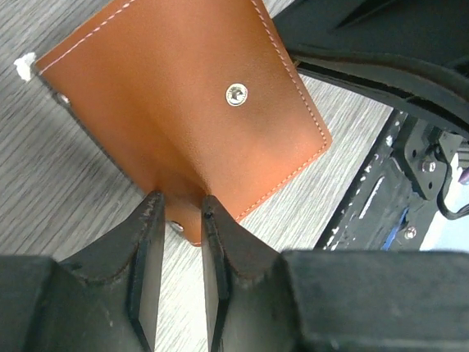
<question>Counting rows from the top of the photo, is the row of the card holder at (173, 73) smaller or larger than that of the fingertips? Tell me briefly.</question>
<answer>The row number is smaller for the card holder at (173, 73).</answer>
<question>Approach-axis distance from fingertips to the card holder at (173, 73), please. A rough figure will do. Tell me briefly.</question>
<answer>2 cm more.</answer>
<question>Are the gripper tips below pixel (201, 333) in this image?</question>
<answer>No.</answer>
